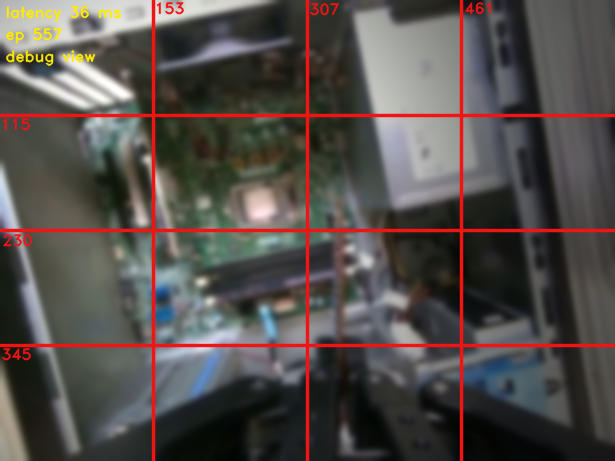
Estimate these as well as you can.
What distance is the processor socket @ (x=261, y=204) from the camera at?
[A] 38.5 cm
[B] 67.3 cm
[A] 38.5 cm
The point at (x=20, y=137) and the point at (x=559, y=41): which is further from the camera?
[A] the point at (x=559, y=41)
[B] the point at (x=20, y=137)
[B] the point at (x=20, y=137)
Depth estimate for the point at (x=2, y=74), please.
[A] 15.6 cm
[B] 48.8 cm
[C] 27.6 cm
[C] 27.6 cm
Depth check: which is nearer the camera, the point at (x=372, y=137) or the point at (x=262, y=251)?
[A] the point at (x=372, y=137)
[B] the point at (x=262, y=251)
[A] the point at (x=372, y=137)
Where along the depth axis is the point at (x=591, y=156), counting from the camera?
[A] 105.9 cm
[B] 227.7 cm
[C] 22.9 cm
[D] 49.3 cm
[C] 22.9 cm
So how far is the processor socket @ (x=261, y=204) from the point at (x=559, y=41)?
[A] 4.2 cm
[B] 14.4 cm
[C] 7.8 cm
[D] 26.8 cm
[D] 26.8 cm
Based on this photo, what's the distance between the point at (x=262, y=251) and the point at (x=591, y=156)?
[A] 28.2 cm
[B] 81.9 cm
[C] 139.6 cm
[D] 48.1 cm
[A] 28.2 cm
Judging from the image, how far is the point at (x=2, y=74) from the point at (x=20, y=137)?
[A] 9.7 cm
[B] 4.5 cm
[B] 4.5 cm
